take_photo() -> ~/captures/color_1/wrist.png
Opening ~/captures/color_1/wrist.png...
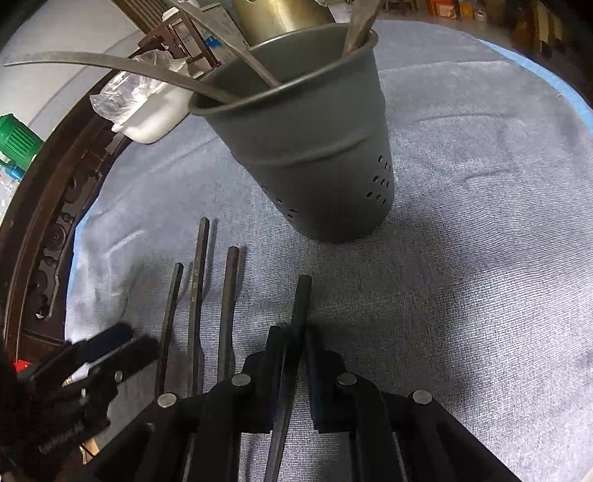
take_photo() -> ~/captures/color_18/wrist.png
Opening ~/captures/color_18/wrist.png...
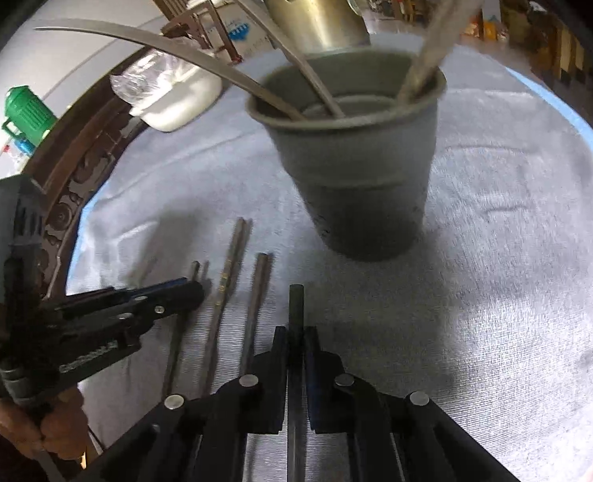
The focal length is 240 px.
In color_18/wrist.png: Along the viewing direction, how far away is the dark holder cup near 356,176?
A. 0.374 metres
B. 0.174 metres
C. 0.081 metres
C
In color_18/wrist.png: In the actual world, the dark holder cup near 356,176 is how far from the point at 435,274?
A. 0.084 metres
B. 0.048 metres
A
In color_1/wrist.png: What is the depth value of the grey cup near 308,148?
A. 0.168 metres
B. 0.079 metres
B
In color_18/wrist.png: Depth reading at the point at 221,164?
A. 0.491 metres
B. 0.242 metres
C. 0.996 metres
B
